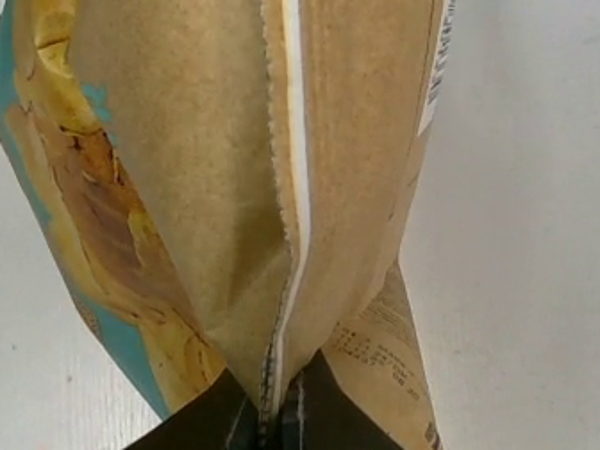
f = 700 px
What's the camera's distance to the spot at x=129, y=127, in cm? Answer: 9.7 cm
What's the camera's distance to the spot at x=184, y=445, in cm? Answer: 8.3 cm
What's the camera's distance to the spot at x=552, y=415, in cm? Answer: 38.7 cm
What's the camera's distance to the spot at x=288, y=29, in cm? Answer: 8.1 cm
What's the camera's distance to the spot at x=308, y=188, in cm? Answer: 9.0 cm
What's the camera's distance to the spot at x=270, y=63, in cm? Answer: 8.2 cm
